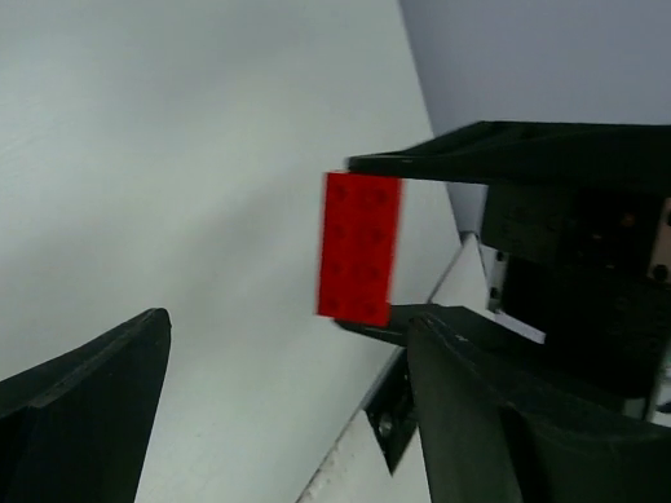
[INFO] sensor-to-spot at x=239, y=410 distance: 42.9cm.
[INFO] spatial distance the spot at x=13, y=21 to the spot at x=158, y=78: 10.0cm.
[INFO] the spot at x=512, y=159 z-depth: 19.3cm.
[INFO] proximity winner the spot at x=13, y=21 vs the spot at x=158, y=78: The spot at x=13, y=21.
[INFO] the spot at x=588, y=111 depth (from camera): 66.1cm.
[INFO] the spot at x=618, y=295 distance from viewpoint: 19.5cm.
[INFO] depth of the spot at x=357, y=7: 57.7cm.
